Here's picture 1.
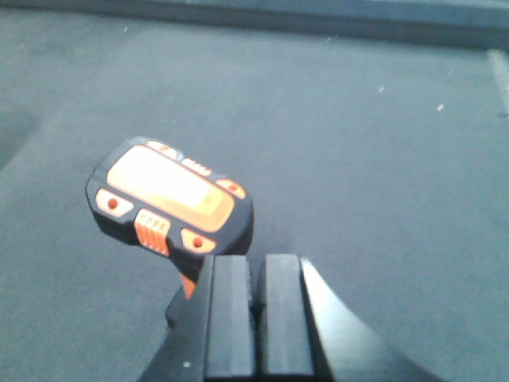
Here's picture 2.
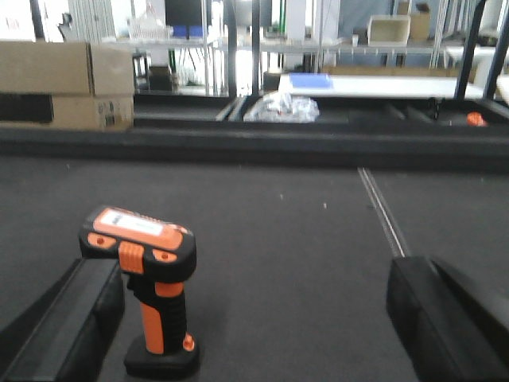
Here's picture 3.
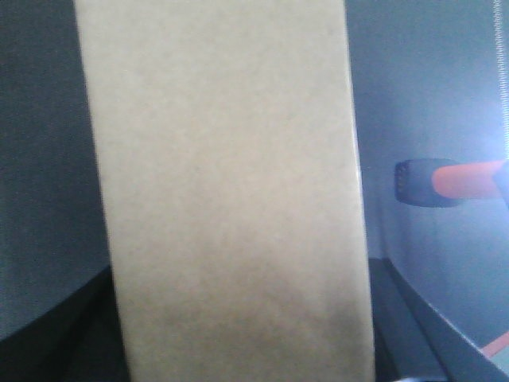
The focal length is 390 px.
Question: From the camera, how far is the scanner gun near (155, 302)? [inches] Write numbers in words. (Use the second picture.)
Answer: Fifteen inches.

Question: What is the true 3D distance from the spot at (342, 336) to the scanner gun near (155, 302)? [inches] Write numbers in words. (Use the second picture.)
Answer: Nine inches.

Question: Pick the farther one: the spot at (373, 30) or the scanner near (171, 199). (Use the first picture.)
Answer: The spot at (373, 30).

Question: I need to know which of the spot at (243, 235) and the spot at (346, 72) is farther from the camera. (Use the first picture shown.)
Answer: The spot at (346, 72).

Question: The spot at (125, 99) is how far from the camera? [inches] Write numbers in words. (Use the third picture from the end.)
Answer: Twenty-five inches.

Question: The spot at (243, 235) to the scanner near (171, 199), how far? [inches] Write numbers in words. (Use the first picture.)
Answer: Two inches.

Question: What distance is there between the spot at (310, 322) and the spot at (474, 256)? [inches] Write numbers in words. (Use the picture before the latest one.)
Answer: Twelve inches.

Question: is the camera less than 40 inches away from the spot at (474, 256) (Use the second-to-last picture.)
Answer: Yes.

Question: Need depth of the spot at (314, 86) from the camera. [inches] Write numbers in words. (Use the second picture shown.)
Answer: Eighty-two inches.

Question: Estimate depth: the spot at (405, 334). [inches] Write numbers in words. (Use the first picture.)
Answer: Fourteen inches.

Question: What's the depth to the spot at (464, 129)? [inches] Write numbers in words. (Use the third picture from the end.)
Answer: Twenty-two inches.

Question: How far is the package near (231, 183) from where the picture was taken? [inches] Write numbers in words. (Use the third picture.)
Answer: Three inches.

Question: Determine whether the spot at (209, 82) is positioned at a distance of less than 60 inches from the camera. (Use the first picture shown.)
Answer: Yes.

